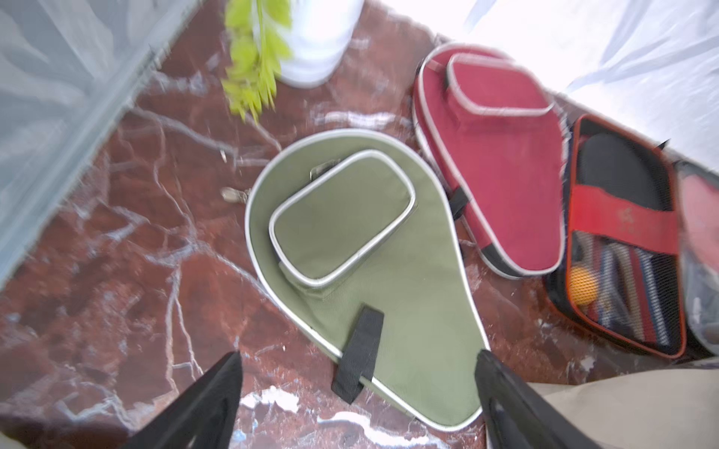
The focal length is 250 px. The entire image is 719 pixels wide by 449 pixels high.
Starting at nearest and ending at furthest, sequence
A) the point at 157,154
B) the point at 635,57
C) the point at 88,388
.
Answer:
the point at 88,388
the point at 157,154
the point at 635,57

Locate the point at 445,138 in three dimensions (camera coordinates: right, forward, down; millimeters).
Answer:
(100, 288, -91)

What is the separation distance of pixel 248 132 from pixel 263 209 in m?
0.09

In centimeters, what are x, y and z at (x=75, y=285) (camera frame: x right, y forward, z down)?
(-22.0, 19.5, 4.6)

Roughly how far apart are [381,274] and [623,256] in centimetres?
30.3

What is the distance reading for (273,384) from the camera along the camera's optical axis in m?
0.21

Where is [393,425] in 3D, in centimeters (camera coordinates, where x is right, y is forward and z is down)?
(3.2, 22.7, 17.1)

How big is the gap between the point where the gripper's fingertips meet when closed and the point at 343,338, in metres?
0.14

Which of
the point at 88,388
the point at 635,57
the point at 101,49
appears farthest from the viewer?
the point at 635,57

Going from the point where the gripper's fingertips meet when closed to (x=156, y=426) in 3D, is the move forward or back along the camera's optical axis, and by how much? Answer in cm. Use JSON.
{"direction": "back", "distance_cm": 3.2}

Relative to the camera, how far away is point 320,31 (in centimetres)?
22.4

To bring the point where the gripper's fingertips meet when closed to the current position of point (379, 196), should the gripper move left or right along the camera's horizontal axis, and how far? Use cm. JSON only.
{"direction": "right", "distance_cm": 2.2}

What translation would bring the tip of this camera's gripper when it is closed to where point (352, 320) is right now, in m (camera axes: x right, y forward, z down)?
(-0.005, 0.135, 0.033)

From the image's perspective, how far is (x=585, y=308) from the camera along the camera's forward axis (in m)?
0.27

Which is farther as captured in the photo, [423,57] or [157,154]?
[423,57]

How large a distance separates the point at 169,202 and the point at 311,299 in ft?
0.50

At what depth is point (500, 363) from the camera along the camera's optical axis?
83 millimetres

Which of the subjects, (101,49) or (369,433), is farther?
(101,49)

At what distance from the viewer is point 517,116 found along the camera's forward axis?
300mm

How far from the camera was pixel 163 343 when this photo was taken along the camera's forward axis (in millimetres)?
199

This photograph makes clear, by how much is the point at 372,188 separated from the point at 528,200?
181 mm

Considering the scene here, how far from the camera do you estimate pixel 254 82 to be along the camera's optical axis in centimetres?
17.9

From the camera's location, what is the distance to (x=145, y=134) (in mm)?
238

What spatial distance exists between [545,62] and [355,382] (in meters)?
0.51

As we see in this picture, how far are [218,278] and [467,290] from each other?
9.40 inches

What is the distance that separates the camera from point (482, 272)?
0.29m
